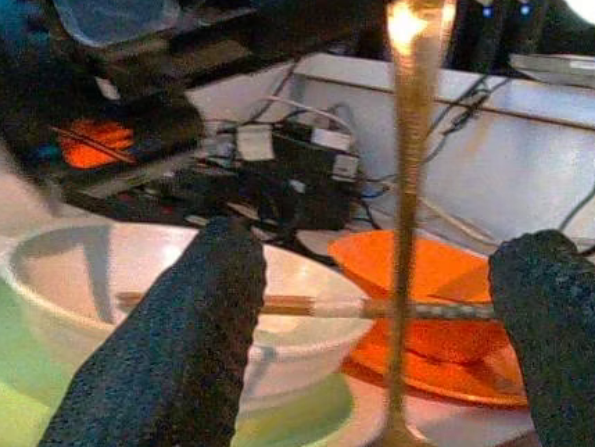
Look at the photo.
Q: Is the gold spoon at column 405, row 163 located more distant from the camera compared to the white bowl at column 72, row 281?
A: No.
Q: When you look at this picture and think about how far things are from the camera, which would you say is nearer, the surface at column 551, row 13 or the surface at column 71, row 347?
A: The surface at column 71, row 347.
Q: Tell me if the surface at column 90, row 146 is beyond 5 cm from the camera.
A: Yes.
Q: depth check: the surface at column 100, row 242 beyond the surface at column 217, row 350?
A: Yes.
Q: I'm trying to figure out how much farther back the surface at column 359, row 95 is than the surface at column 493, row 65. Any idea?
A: 12.3 cm.
